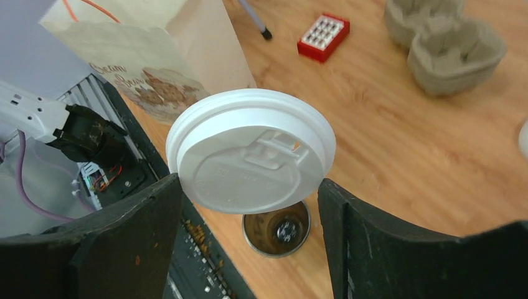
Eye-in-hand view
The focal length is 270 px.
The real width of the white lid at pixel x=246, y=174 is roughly 8.4 centimeters.
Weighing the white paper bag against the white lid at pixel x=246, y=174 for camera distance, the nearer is the white lid.
